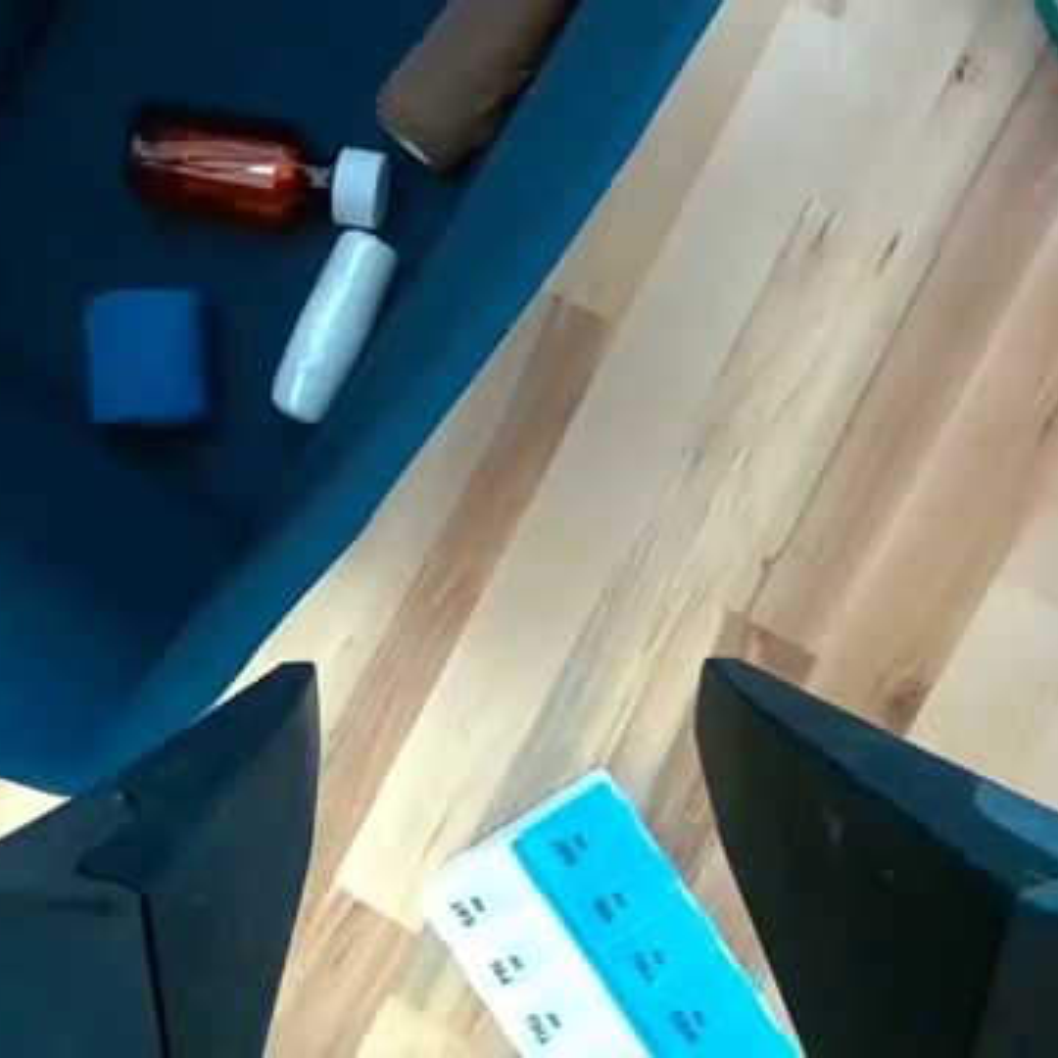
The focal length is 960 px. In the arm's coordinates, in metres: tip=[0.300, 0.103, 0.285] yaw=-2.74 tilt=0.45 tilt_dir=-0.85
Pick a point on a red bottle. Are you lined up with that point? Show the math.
Red bottle: at (227, 168)
Going straight down, the gripper lands at: (563, 638)
Offset right in the image ≈ -0.133 m
Offset up in the image ≈ 0.193 m
Image right, in the arm's axes = (cos(yaw), sin(yaw)) = (cos(-2.74), sin(-2.74)) = (-0.920, -0.391)
Image up, in the arm's axes = (-sin(yaw), cos(yaw)) = (0.391, -0.920)
Move = offset right * image right + offset up * image up = -0.133 * (-0.920, -0.391) + 0.193 * (0.391, -0.920) = (0.198, -0.126) m
Goal = tip + move = (0.300, 0.103) + (0.198, -0.126) = (0.498, -0.023) m
Distance to move = sqrt(0.198^2 + (-0.126)^2) = 0.235 m
Lined up (within 0.02 m)? 0.235 >= 0.02, so no
